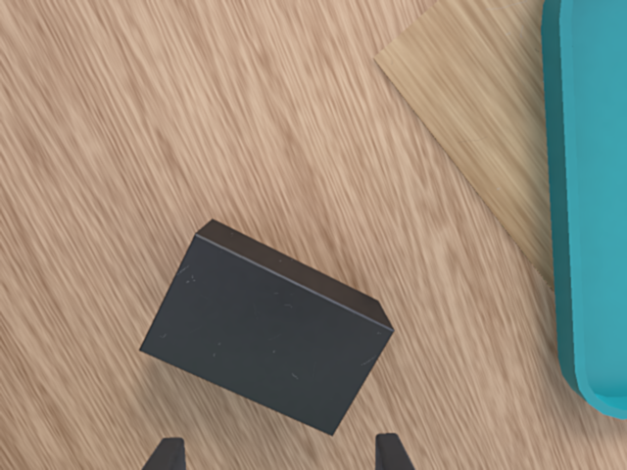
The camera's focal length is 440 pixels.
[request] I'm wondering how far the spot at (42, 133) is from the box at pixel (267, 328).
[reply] About 171 mm
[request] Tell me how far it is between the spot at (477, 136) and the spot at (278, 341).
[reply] About 165 mm
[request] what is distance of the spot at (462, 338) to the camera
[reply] About 288 mm
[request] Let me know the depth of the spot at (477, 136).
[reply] About 262 mm
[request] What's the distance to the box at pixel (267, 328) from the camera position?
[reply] About 231 mm
